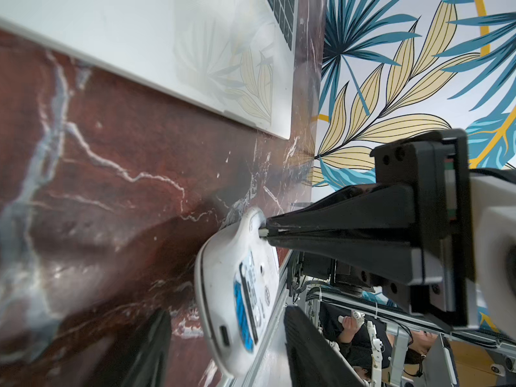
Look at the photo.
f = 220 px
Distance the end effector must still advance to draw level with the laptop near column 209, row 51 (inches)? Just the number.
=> 2.5
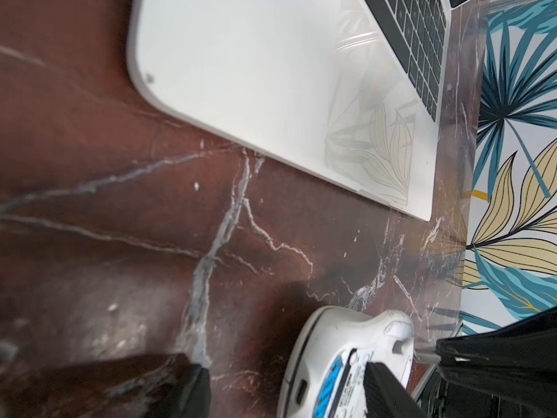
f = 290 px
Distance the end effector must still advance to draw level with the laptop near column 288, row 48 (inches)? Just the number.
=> 2.4
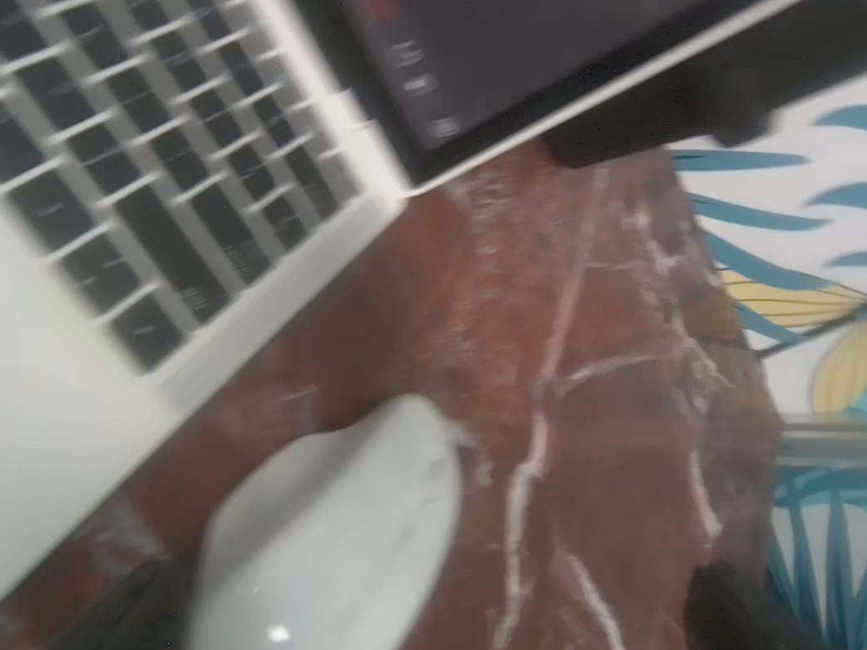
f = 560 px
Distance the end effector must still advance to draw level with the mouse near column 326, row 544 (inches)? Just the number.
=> 2.1
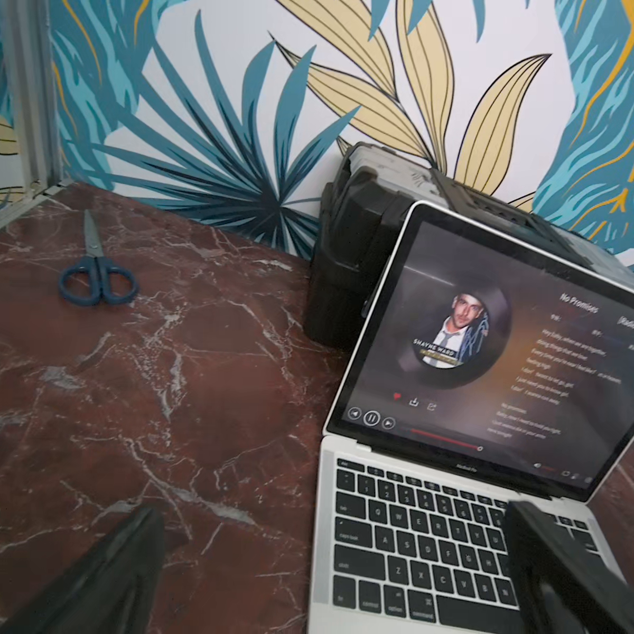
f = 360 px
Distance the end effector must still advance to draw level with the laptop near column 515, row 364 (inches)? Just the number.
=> 8.0
